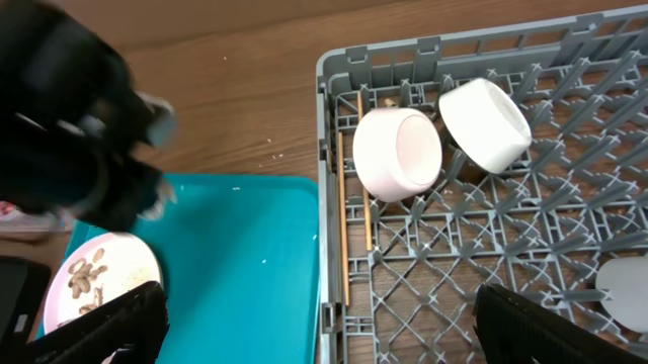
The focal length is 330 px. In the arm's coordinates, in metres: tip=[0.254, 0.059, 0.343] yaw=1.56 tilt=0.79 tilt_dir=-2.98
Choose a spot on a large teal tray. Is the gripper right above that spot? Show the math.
Large teal tray: at (233, 239)
Going straight down, the gripper lands at: (366, 301)
Offset right in the image ≈ -0.192 m
Offset up in the image ≈ 0.084 m
Image right, in the arm's axes = (cos(yaw), sin(yaw)) = (cos(1.56), sin(1.56)) = (0.011, 1.000)
Image up, in the arm's axes = (-sin(yaw), cos(yaw)) = (-1.000, 0.011)
Move = offset right × image right + offset up × image up = -0.192 × (0.011, 1.000) + 0.084 × (-1.000, 0.011) = (-0.086, -0.191) m
New position = tip + move = (0.254, 0.059) + (-0.086, -0.191) = (0.168, -0.132) m
Distance to move = √((-0.086)² + (-0.191)²) = 0.209 m
Lined up (within 0.02 m)? 0.209 ≥ 0.02, so no
